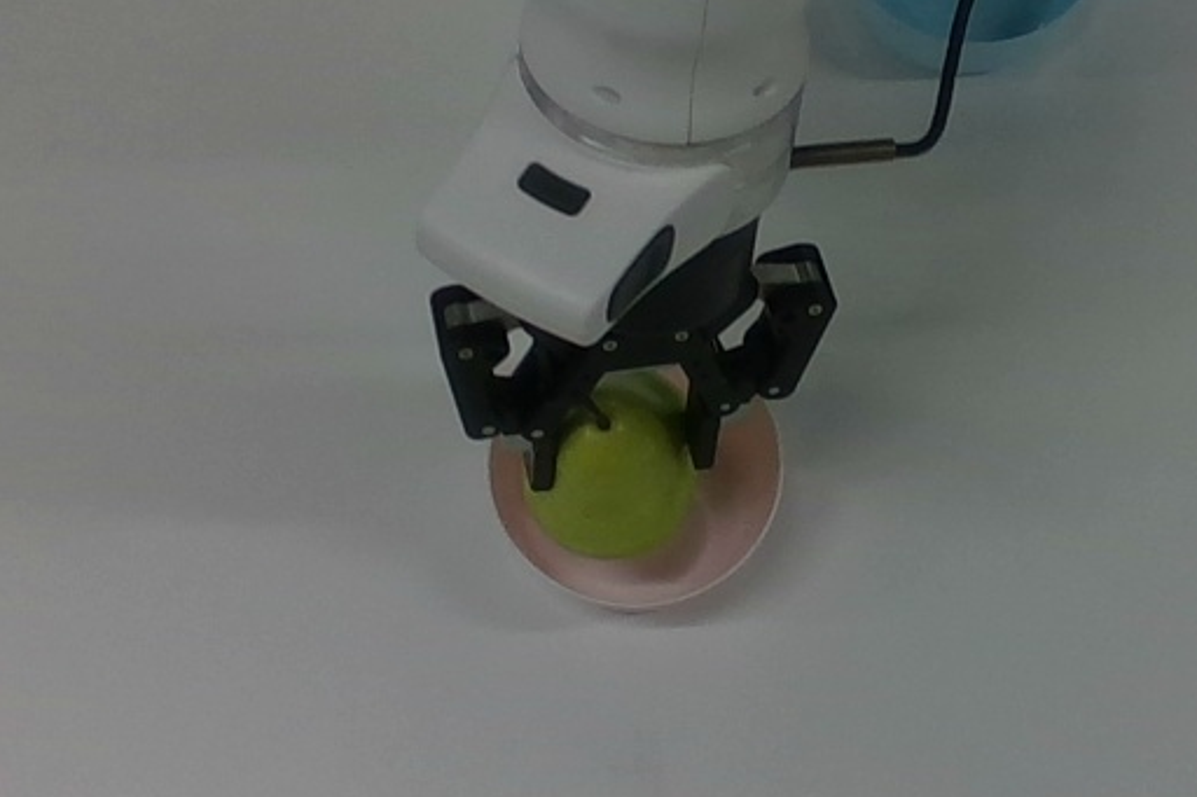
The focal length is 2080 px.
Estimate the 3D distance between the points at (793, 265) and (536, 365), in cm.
9.8
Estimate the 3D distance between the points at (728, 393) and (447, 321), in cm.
11.3
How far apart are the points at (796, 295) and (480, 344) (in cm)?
11.1
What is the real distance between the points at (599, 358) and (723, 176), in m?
0.126
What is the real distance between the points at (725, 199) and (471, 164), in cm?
7.5
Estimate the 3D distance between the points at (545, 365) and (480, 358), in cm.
3.8
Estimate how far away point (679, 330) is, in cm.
67.6
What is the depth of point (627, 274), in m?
0.592
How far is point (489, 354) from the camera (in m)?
0.711
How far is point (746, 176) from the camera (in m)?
0.617
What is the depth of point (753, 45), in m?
0.575
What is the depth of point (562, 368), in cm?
73.9
